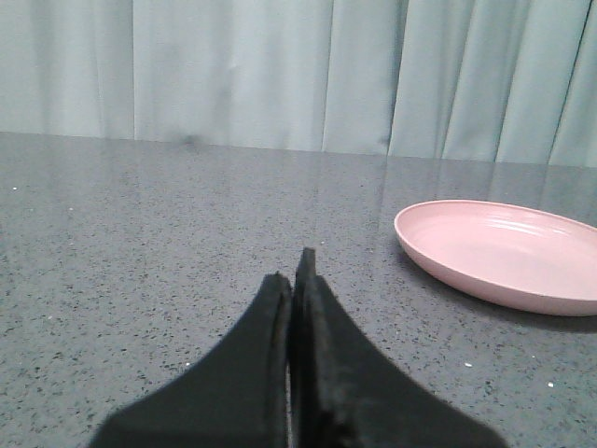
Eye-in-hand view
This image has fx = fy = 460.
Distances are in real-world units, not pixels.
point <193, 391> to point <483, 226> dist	0.453m
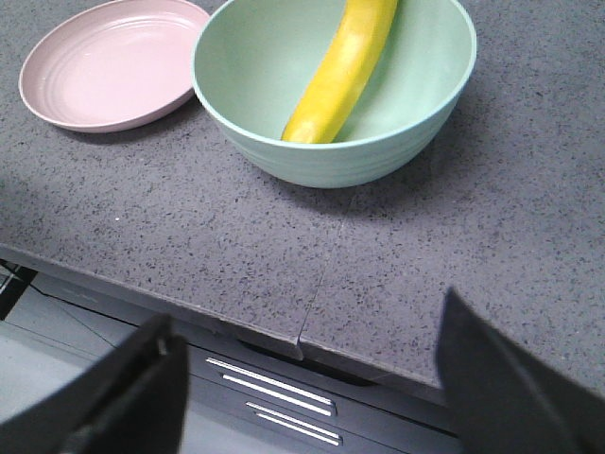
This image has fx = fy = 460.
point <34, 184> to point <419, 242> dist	0.324m
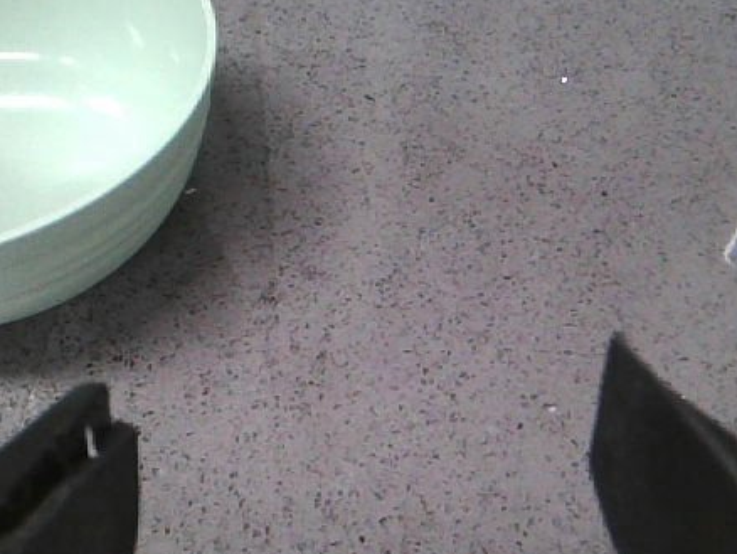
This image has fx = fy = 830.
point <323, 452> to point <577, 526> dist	0.092m
